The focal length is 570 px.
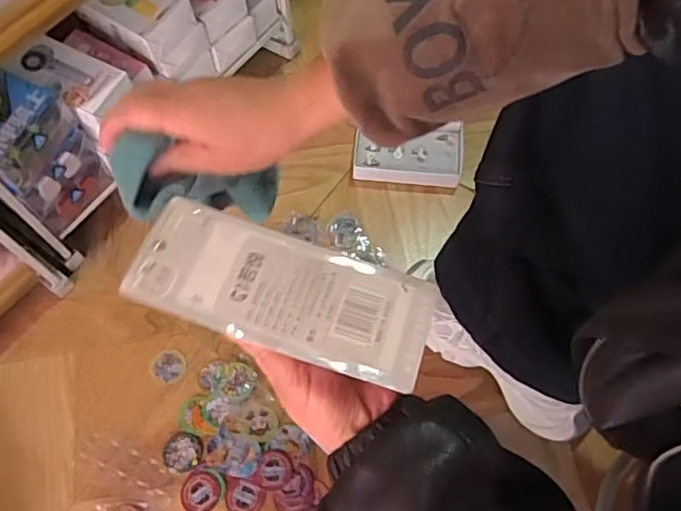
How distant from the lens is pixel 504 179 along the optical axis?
1.313 feet

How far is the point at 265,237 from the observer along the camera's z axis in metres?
0.371

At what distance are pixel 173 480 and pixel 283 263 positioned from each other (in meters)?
0.407

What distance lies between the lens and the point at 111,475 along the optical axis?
25.32 inches

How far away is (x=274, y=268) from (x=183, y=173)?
102mm

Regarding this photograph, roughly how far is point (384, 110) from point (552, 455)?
0.496 m

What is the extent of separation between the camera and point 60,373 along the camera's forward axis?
27.15 inches

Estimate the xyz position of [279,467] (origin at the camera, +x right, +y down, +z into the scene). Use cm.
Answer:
(-7.0, 24.4, 65.2)

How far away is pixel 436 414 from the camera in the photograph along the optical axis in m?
0.350

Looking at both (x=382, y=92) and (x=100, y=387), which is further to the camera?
(x=100, y=387)

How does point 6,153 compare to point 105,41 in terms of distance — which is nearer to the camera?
point 6,153

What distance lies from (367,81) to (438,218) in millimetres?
514

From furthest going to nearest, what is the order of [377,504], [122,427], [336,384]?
[122,427] > [336,384] > [377,504]

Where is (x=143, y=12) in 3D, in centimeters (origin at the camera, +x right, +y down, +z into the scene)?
(-24.4, -30.2, 70.9)

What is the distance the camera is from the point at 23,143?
1.980ft

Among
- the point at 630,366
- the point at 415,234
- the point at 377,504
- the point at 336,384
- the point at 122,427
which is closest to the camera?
the point at 630,366

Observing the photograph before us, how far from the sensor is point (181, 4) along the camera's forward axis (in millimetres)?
691

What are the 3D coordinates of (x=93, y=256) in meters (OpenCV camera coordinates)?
(-0.340, 0.002, 0.775)

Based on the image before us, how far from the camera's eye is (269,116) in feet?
1.167

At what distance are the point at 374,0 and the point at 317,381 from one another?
0.714 feet

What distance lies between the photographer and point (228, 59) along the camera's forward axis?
80.7 cm

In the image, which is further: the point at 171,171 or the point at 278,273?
the point at 171,171

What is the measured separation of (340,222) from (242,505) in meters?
0.385
